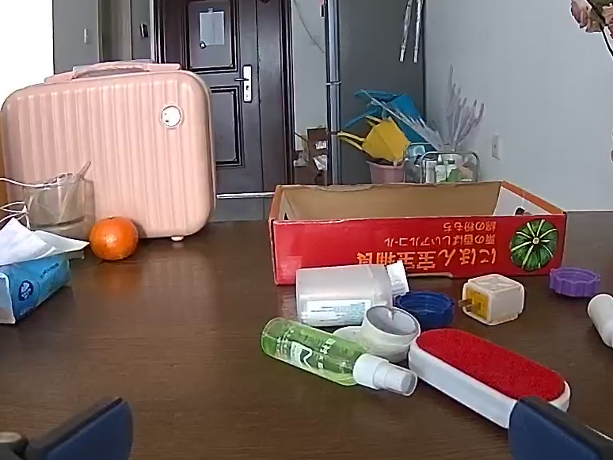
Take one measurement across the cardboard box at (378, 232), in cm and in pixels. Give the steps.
True span ≈ 32.4 cm
Edges: (270, 235), (565, 229)
Span in pixels = √((565 − 270)² + (235 − 229)²) = 295 px
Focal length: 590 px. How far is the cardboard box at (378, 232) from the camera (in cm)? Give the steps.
Depth = focal length × true span ÷ span in pixels = 590 × 32.4 ÷ 295 = 64.8 cm
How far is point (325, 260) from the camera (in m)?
0.623
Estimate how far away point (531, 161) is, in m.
1.850
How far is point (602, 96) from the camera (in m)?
1.352
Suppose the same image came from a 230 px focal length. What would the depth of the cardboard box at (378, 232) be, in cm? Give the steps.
Depth = focal length × true span ÷ span in pixels = 230 × 32.4 ÷ 295 = 25.3 cm
